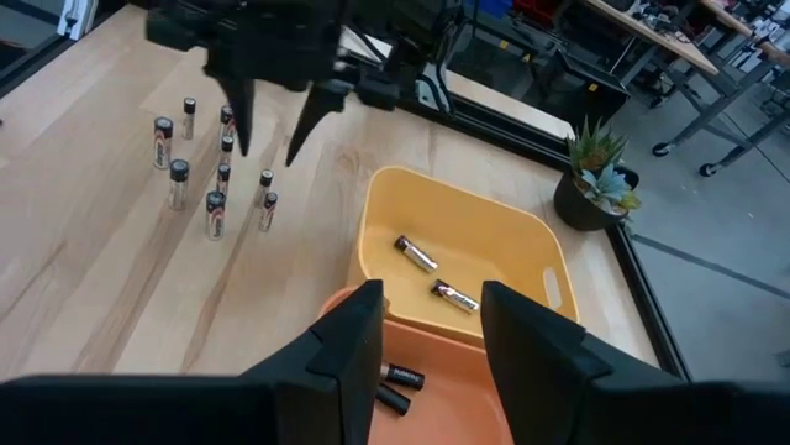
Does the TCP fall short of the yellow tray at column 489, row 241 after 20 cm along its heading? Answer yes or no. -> yes
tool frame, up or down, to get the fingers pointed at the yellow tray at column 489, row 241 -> down
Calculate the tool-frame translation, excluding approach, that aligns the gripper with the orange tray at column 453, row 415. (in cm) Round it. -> right: 3, down: 20
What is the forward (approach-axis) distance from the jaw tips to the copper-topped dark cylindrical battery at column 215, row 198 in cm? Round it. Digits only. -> 20
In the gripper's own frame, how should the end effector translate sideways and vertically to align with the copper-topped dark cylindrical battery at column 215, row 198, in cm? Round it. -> left: 15, down: 3
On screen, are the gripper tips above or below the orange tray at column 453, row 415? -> above
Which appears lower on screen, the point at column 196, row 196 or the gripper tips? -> the gripper tips
